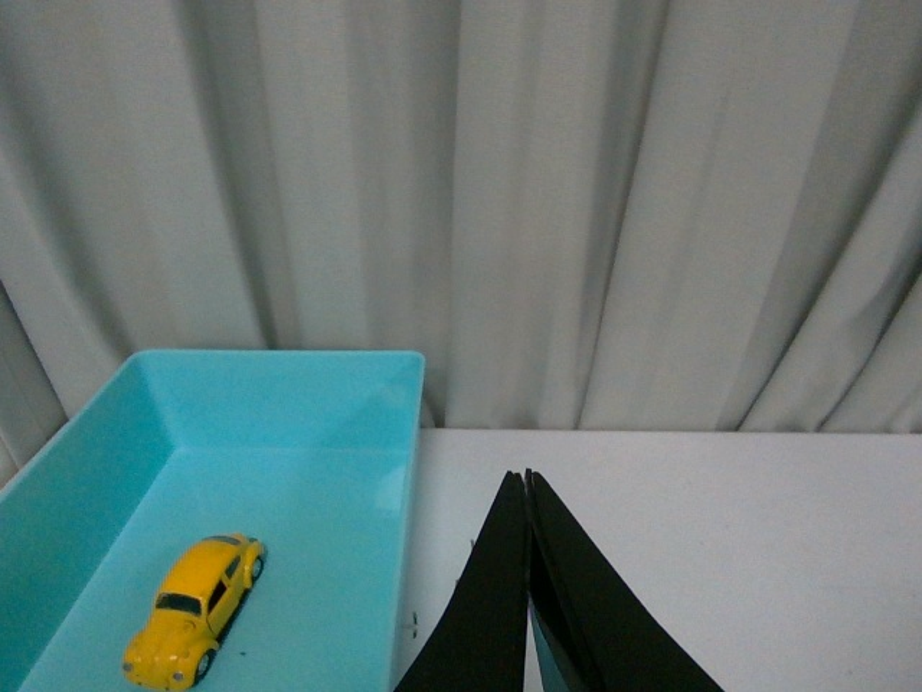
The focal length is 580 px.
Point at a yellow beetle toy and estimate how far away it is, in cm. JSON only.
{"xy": [192, 632], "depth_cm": 33.9}
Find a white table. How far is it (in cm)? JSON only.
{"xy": [749, 548], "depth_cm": 44.5}
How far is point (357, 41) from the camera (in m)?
0.35
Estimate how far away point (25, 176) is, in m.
0.40
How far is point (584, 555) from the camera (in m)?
0.08
